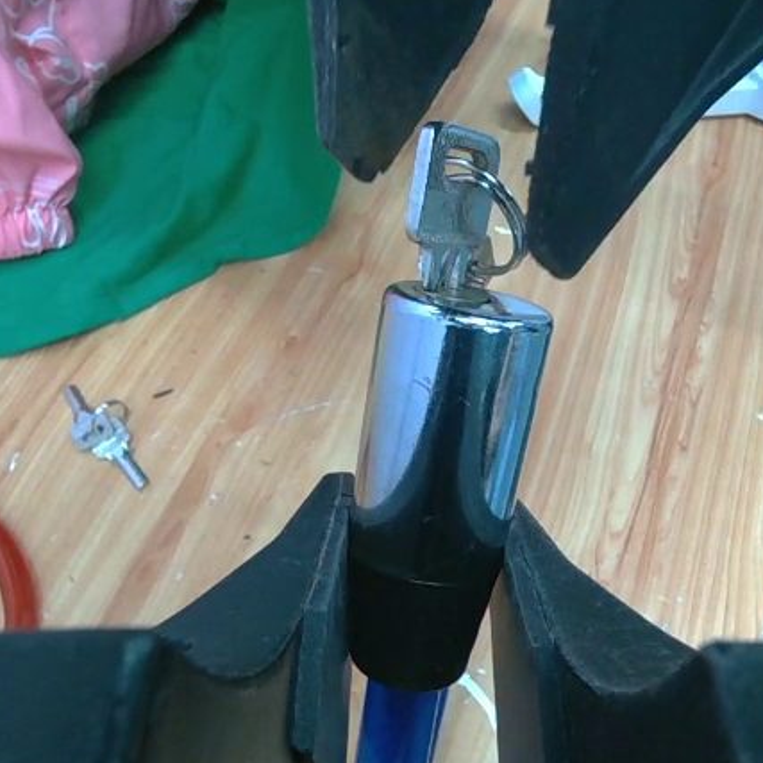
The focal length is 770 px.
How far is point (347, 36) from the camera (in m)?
0.101
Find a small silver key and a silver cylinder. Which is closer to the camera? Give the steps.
Small silver key: at (99, 431), depth ≈ 37.0 cm
Silver cylinder: at (463, 343), depth ≈ 9.9 cm
Comparison: 9.9 < 37.0
Answer: silver cylinder
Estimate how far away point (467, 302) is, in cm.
10.2
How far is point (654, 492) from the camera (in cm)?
36.9
